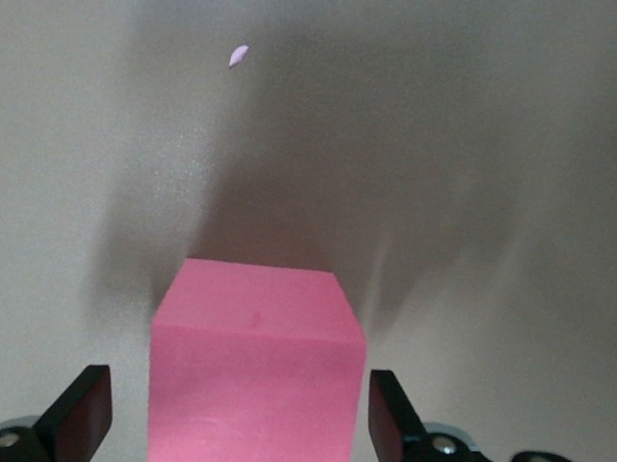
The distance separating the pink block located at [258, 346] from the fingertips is 5.0 cm.
